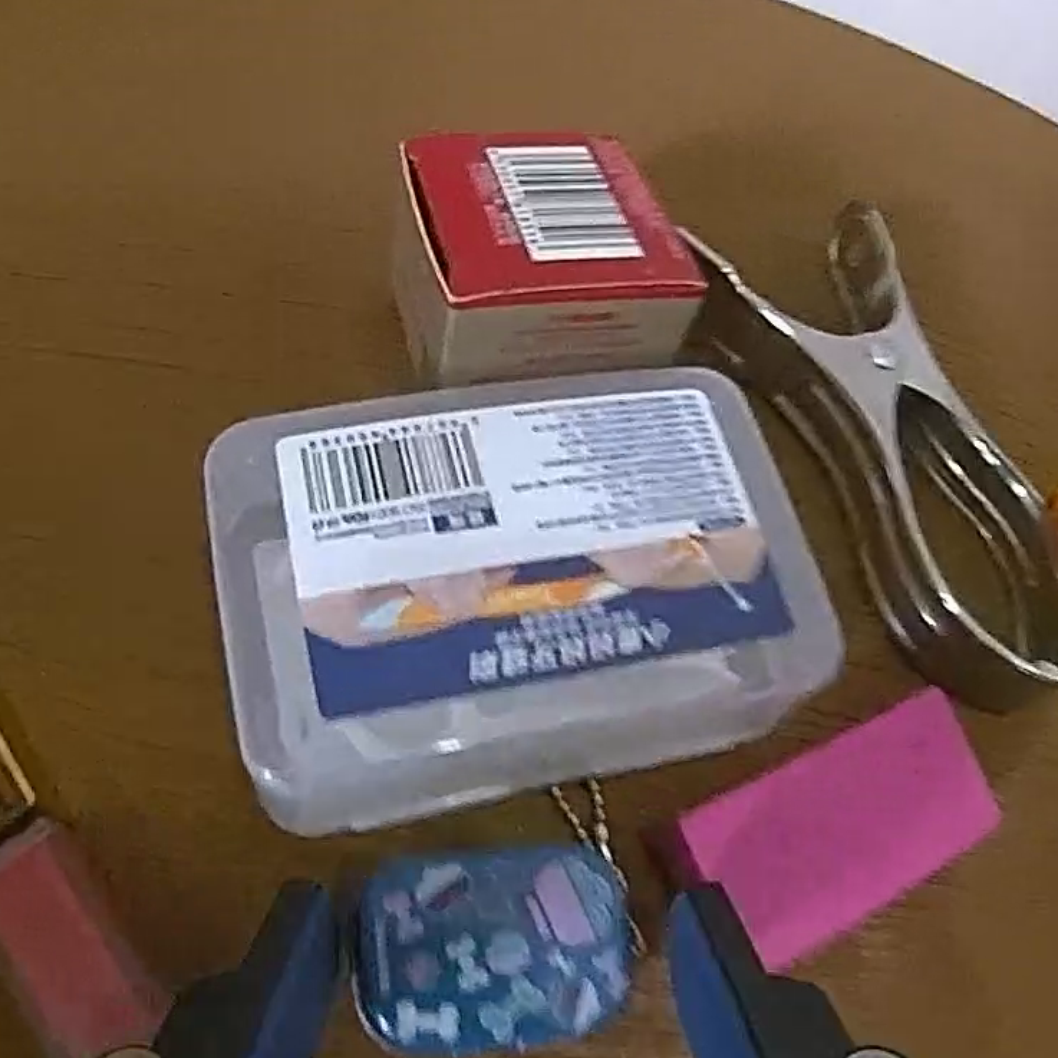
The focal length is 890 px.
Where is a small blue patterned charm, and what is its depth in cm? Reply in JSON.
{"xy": [495, 969], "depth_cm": 10.6}
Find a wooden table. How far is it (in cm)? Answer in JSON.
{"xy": [15, 249], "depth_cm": 17.3}
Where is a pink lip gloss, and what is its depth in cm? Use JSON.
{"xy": [15, 851], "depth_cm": 11.4}
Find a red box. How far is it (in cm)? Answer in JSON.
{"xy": [546, 256], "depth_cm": 13.2}
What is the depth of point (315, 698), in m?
0.113
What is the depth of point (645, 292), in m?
0.133
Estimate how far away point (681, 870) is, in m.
0.141
